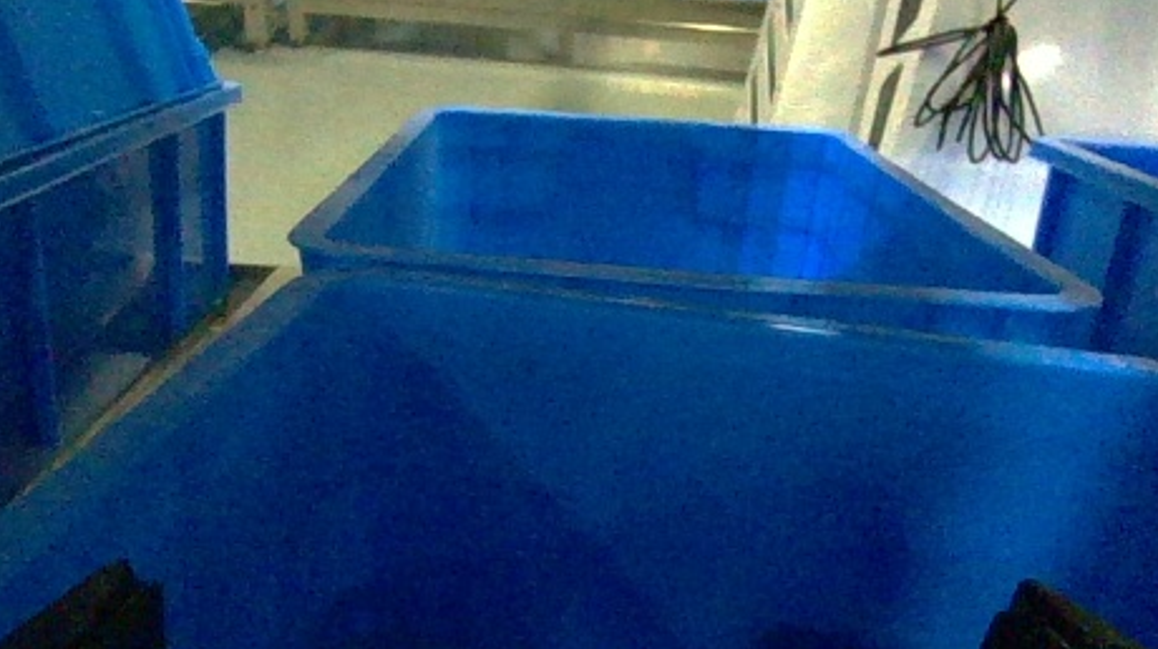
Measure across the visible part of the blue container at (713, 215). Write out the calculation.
Physical size ≈ 33.0 cm
Edge pixels: (349, 179), (1015, 245)
Size in the image = sqrt((1015 - 349)^2 + (245 - 179)^2) = 669 px
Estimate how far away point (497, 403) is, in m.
0.381
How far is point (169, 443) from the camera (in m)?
0.256
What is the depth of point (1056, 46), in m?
0.943
